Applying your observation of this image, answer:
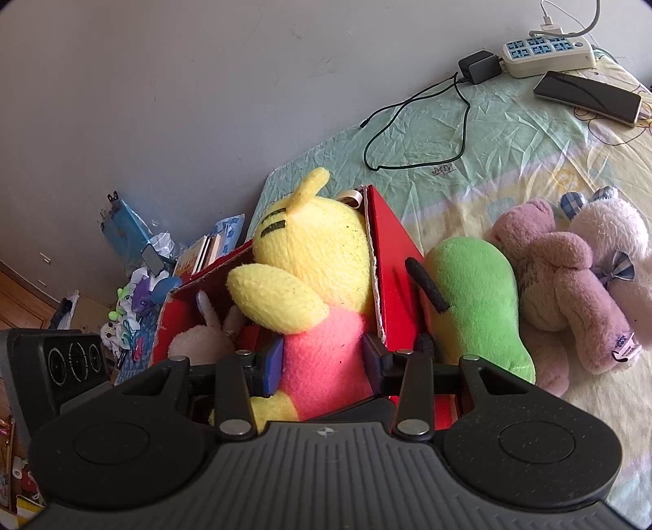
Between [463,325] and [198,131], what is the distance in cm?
66.8

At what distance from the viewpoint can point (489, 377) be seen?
7.6 cm

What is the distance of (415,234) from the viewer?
0.336 metres

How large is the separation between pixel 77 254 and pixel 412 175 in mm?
1480

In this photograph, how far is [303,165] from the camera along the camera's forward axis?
23.83 inches

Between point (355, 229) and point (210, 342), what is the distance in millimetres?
211

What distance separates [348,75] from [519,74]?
12.09 inches

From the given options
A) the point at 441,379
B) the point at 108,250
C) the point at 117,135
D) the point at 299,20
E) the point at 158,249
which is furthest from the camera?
the point at 108,250

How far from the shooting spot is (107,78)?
0.458 m

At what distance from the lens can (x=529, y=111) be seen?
1.012 ft

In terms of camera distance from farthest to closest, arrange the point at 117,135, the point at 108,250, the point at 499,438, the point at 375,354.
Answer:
1. the point at 108,250
2. the point at 117,135
3. the point at 375,354
4. the point at 499,438

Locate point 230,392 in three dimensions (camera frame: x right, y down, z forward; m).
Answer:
(-0.025, 0.032, 0.070)

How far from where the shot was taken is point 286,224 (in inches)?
6.22

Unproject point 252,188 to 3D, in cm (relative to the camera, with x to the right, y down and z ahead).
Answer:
(-19.0, -19.3, 73.7)

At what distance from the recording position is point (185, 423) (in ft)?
0.175

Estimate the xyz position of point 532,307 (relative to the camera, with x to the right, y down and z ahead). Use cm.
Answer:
(14.3, 3.0, 17.6)

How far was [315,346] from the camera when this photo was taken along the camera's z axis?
12.5 cm

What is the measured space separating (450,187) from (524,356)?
0.800 feet

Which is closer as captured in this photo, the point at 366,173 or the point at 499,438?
the point at 499,438

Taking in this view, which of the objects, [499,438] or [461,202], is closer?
[499,438]

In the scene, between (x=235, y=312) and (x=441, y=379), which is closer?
(x=441, y=379)

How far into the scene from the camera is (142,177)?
0.713m

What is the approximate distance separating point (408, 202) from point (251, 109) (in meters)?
0.402
